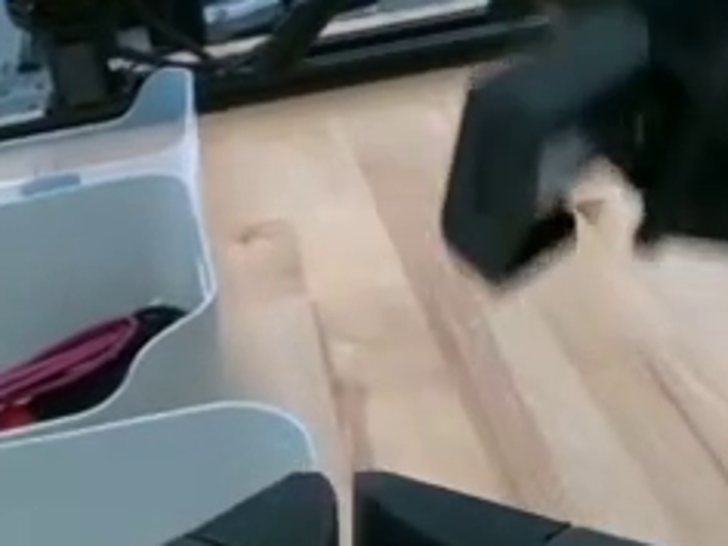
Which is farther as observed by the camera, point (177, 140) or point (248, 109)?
point (248, 109)

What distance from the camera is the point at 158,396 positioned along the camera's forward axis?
0.316m

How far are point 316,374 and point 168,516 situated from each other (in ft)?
0.510

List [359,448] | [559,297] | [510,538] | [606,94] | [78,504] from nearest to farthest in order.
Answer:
[510,538]
[606,94]
[78,504]
[359,448]
[559,297]

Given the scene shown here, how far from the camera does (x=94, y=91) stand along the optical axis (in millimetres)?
722

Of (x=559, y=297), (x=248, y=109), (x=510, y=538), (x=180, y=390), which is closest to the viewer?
(x=510, y=538)

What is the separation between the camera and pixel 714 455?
0.353 m

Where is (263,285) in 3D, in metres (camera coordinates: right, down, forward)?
(-0.051, 0.007, 0.495)

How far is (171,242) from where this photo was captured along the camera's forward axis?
16.63 inches

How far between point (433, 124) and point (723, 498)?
14.36 inches

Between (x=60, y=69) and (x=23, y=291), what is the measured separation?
1.119 feet

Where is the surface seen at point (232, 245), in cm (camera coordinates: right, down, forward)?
(-7.2, -1.5, 53.7)

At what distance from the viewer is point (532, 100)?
0.188m

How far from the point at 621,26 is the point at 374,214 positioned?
34.5 centimetres

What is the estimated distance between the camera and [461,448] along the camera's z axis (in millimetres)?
368

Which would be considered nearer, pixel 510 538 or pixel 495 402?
pixel 510 538

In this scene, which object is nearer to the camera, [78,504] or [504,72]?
[504,72]

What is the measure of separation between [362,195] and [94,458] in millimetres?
329

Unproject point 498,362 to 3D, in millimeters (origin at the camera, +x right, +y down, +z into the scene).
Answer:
(53, 37, 414)

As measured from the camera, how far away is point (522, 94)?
18.9 cm

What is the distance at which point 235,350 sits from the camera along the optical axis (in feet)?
1.450

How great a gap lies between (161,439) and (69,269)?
7.28 inches

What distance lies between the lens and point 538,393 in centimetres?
39.2
